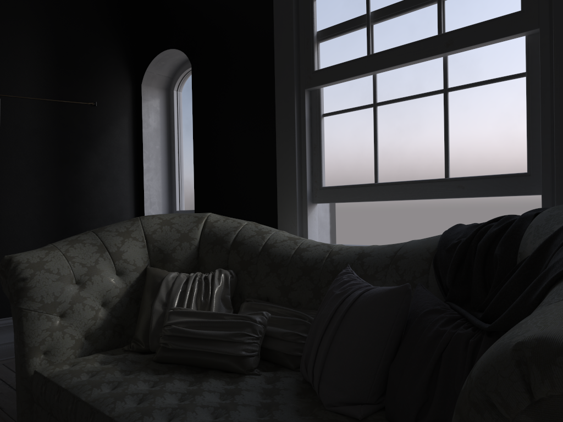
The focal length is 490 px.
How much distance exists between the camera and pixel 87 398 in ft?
6.16

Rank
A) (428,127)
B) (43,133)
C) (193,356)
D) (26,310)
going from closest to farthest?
(193,356) < (26,310) < (428,127) < (43,133)

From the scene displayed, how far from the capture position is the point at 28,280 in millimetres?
2351

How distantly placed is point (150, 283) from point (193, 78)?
2146 mm

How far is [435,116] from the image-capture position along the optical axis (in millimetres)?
2540

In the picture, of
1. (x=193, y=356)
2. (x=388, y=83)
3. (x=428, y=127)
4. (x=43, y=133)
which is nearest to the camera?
(x=193, y=356)

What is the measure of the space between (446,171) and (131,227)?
1.74 meters

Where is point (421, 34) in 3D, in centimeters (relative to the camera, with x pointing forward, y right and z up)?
(253, 73, 97)

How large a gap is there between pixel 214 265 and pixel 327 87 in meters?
1.31

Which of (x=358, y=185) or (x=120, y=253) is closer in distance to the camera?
(x=120, y=253)

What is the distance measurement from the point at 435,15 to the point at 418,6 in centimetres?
12

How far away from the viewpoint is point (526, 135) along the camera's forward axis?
2231mm

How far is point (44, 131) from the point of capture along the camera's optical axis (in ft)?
13.6

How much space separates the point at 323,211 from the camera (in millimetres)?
3395

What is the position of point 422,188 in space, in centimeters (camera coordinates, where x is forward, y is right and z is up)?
(257, 74, 17)

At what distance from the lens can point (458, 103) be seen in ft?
8.05

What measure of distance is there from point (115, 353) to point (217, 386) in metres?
0.79

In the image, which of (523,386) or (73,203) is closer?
(523,386)

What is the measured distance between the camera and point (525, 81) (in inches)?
87.7

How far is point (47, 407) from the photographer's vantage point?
210 centimetres

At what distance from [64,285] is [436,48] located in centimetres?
221

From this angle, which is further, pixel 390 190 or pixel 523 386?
pixel 390 190

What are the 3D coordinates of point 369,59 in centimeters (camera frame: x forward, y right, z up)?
(273, 49, 90)
